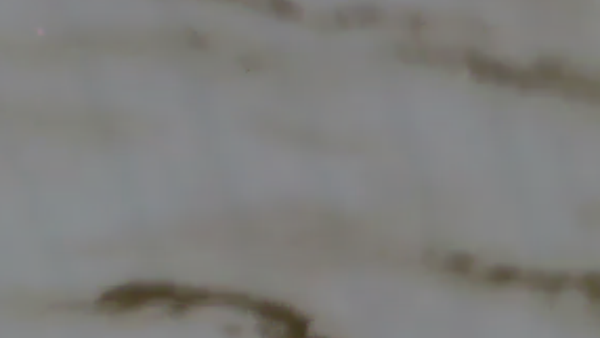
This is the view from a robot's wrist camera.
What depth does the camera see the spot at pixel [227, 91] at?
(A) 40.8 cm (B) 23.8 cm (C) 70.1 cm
(A) 40.8 cm
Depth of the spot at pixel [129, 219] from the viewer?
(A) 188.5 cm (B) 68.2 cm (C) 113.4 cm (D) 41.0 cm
(D) 41.0 cm
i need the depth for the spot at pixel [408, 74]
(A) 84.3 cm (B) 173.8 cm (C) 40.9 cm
(C) 40.9 cm
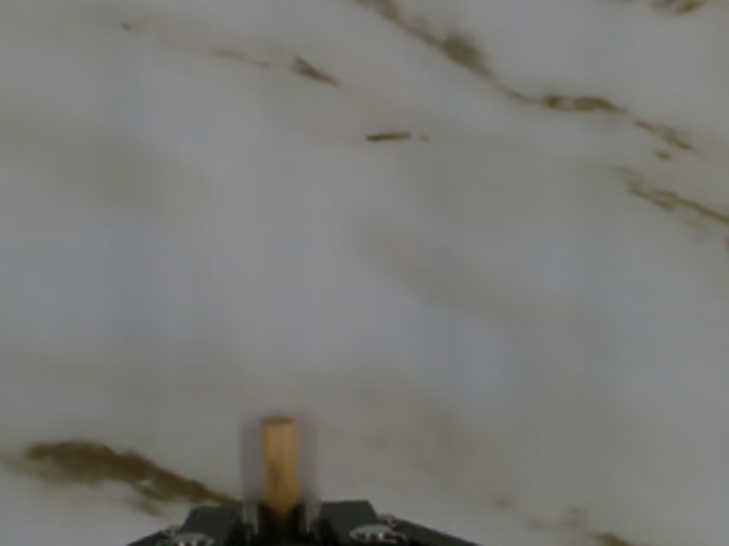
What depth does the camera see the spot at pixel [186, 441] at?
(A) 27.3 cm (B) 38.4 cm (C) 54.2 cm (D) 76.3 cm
(A) 27.3 cm
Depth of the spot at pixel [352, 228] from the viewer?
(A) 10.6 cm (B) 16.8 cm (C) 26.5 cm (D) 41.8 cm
(C) 26.5 cm
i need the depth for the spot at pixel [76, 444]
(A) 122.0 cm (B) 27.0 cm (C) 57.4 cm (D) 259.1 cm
(B) 27.0 cm
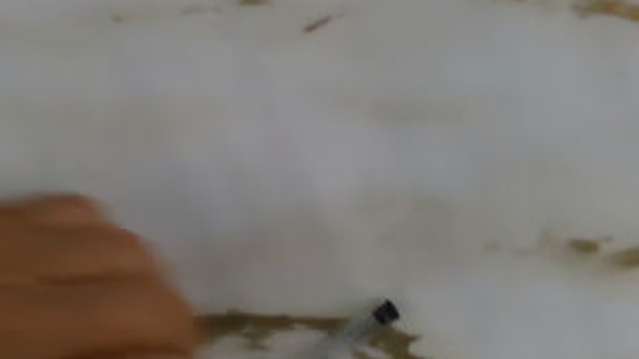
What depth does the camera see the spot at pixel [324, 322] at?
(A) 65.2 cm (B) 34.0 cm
(B) 34.0 cm
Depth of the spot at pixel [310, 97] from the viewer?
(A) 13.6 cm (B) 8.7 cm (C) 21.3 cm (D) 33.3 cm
(D) 33.3 cm
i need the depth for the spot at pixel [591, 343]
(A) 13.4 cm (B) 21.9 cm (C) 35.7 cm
(C) 35.7 cm
